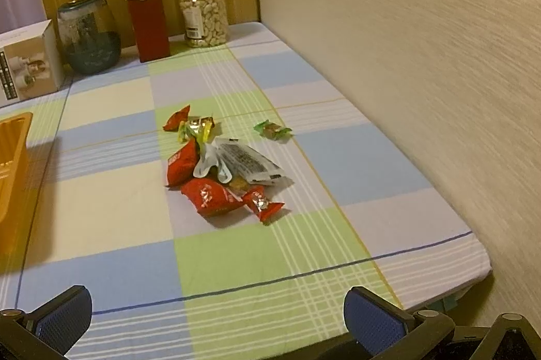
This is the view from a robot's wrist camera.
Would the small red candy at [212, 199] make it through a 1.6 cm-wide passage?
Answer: no
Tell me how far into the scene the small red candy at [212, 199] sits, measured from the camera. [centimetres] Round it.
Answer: 39 cm
